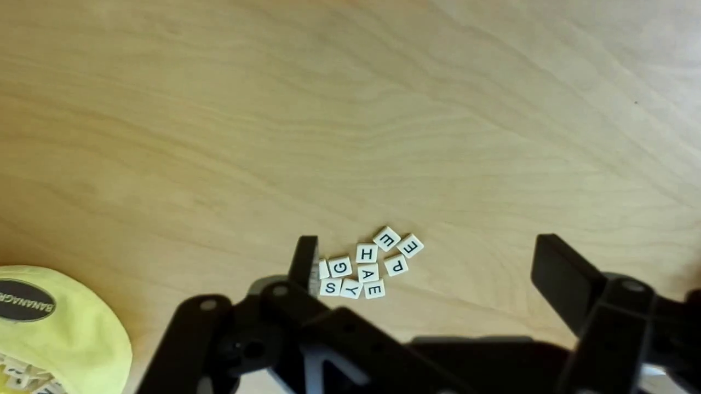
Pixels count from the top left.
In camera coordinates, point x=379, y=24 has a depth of 28.4 cm.
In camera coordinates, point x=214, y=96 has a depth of 29.4 cm.
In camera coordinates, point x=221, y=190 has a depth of 32.5 cm.
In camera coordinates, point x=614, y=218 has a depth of 37.6 cm.
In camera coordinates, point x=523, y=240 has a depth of 37.7 cm.
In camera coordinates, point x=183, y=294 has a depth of 36.5 cm.
